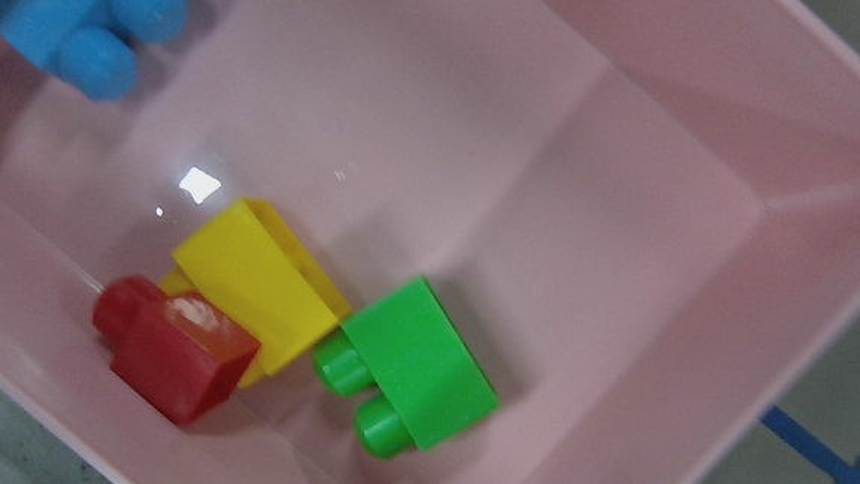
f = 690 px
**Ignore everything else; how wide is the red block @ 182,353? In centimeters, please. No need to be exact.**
4

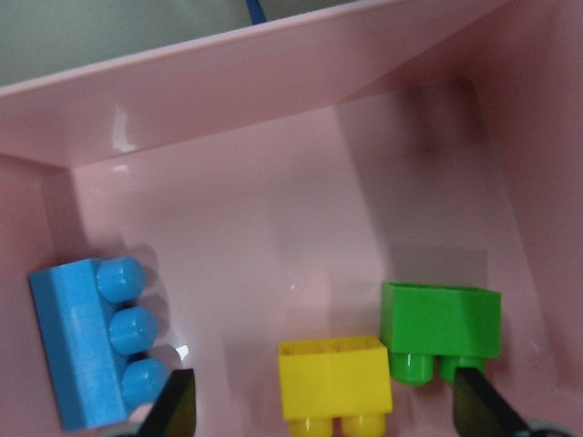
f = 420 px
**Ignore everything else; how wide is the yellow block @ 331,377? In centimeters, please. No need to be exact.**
6

